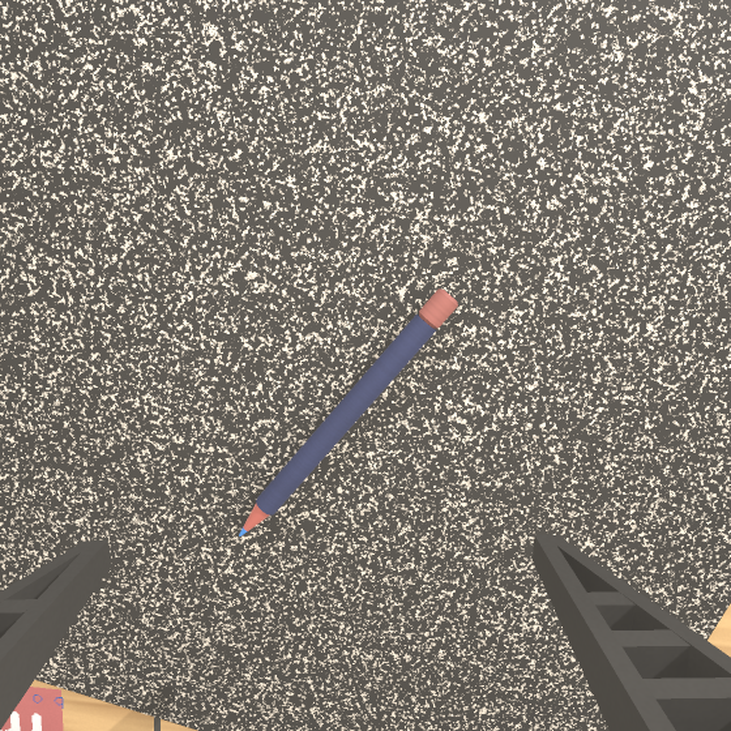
Relative to the camera, the pen @ [353, 406] sits at a depth of 16.7 centimetres.
Pixel [15, 80] appears at a camera distance of 15.4 centimetres.
Going straight from the pen @ [353, 406] to pixel [154, 404] covers 6.8 centimetres.
A straight line from pixel [520, 184] to pixel [367, 150] would be 4.7 centimetres long.
The z-distance from the camera to pixel [22, 350] is 17.4 centimetres.
